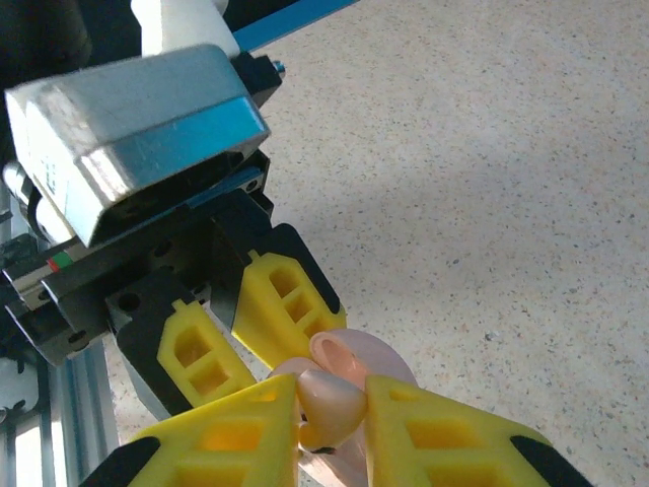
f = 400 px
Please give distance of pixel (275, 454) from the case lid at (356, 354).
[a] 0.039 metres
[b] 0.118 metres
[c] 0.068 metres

[c] 0.068 metres

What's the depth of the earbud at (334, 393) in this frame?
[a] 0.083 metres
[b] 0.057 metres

[a] 0.083 metres

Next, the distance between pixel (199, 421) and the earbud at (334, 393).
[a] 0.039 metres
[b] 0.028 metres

[b] 0.028 metres

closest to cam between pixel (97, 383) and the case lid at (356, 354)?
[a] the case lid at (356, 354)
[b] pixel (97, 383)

[a] the case lid at (356, 354)

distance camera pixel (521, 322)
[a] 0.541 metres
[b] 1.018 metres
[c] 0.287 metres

[c] 0.287 metres

